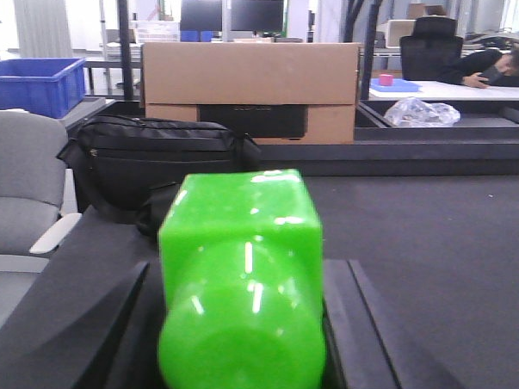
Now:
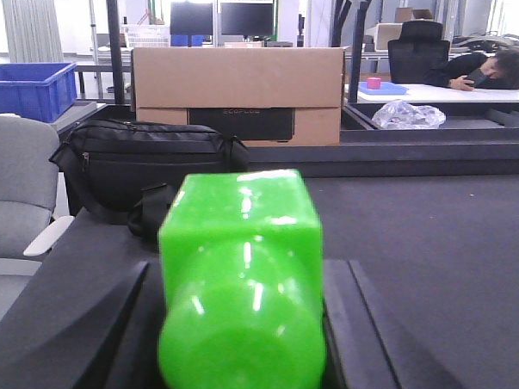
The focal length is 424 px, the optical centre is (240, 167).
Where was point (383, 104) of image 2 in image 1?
[395, 101]
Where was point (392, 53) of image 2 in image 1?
[404, 50]
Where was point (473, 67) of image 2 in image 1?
[488, 64]
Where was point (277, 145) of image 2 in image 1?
[290, 143]
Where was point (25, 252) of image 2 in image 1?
[31, 249]
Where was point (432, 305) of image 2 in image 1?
[452, 312]
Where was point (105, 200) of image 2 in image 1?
[113, 197]
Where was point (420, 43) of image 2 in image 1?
[433, 39]
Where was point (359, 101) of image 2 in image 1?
[371, 98]
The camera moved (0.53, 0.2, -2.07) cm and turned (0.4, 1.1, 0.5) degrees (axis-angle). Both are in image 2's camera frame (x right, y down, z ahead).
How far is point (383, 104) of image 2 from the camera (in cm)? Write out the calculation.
Match in image 1: (395, 101)
Lens distortion: small
With the camera's turn undone = (395, 101) rotated by (-0.4, -1.1, -0.5) degrees = (385, 103)
Parallax in x = 385 - 383 = 2 px, too small to triangulate
Estimated depth ≈ 192.5 cm
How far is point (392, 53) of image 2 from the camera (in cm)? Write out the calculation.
Match in image 1: (404, 50)
Lens distortion: small
With the camera's turn undone = (404, 50) rotated by (-0.4, -1.1, -0.5) degrees = (393, 53)
Parallax in x = 393 - 392 = 1 px, too small to triangulate
Estimated depth ≈ 303.0 cm
